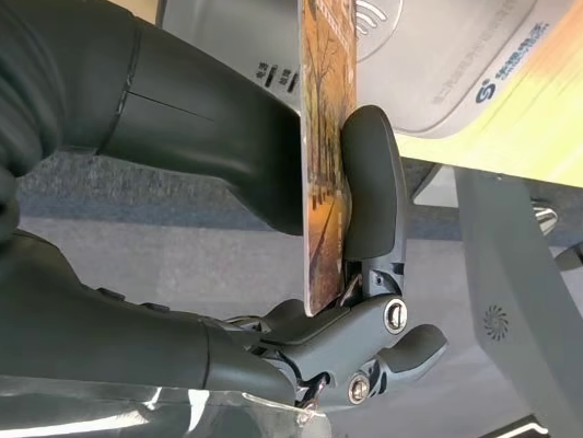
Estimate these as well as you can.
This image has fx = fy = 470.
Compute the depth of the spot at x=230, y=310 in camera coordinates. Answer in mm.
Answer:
Approx. 1976 millimeters
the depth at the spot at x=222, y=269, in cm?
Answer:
Approx. 171.4 centimeters
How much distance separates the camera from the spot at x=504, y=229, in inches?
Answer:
Approx. 48.9 inches
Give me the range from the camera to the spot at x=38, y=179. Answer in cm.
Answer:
Approx. 122.4 centimeters
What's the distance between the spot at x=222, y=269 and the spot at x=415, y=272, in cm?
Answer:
Approx. 84.4 centimeters
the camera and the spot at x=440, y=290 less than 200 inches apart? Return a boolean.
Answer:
True
